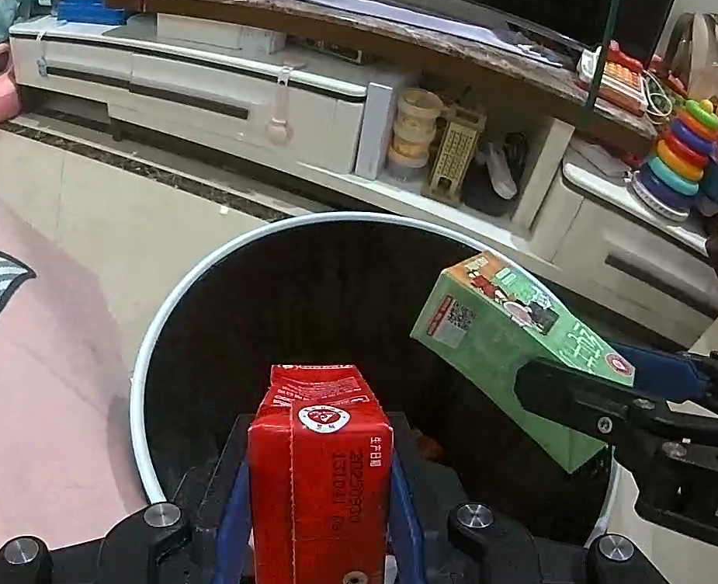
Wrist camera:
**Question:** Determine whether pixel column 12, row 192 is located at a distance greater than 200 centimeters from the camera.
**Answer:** no

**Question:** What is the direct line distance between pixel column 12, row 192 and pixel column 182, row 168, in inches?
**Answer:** 18.1 inches

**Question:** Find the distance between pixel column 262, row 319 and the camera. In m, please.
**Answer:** 0.241 meters

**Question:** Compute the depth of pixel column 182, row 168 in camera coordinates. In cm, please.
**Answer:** 111.2 centimeters

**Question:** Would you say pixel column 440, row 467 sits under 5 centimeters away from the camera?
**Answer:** no

